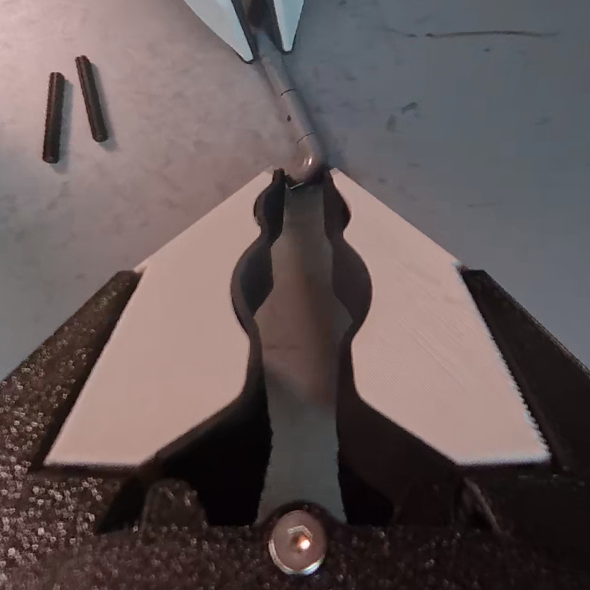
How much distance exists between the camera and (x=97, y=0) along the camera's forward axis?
0.17 metres

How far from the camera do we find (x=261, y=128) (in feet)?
0.51

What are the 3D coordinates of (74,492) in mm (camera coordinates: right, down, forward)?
(-26, 23, 65)

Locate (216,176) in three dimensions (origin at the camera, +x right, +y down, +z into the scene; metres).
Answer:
(-0.025, -0.040, 0.156)

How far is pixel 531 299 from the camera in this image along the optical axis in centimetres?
14.4

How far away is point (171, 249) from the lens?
4.03 inches

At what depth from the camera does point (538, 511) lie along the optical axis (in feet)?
0.20

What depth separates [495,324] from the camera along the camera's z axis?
8.5 centimetres

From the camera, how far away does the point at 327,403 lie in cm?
14.7

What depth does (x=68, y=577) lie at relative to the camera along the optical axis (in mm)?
55

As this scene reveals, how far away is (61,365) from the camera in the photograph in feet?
0.26
